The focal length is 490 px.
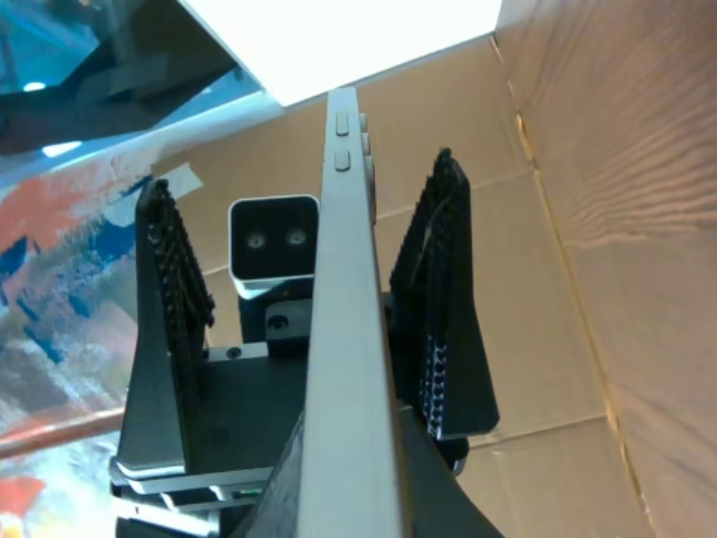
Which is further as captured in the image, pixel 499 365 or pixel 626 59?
pixel 499 365

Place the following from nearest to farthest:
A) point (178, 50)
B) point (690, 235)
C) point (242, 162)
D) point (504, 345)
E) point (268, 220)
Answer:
point (268, 220)
point (690, 235)
point (178, 50)
point (504, 345)
point (242, 162)

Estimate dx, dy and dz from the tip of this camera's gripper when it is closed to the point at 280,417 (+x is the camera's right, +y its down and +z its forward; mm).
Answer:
(-21, 12, 54)

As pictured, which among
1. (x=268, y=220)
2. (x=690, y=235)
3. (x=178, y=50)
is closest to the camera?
(x=268, y=220)

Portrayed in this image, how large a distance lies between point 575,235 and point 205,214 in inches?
22.01

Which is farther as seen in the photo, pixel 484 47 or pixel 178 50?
pixel 484 47

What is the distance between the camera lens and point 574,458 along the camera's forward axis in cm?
70.4

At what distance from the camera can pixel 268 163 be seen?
2.551 ft

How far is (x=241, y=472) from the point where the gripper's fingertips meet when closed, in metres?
0.054

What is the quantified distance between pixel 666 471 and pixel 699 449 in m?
0.122

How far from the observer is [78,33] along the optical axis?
0.556 m

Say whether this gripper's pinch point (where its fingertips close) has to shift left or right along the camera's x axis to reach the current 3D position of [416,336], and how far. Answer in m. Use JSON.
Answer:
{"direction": "right", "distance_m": 0.023}

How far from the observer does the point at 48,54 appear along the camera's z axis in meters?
0.575

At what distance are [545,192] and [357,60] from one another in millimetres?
338

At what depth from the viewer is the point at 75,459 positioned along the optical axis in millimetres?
835

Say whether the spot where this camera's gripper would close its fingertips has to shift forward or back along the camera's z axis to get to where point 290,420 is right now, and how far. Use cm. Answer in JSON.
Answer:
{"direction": "forward", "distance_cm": 5.3}

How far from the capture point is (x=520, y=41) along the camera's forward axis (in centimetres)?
62.2

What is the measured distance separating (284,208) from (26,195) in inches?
33.69

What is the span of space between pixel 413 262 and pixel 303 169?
0.642 metres

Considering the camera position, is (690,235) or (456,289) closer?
(456,289)

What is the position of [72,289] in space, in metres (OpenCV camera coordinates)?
(-0.506, 0.036, 0.835)

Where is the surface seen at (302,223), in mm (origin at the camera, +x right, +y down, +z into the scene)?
(-25, -20, 215)

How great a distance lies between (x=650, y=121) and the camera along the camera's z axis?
37.4cm

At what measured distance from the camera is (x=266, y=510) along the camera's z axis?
0.199 ft

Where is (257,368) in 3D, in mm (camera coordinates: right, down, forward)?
(-35, 35, 168)

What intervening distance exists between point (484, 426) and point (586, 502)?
0.702m

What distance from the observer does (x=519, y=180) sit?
28.17 inches
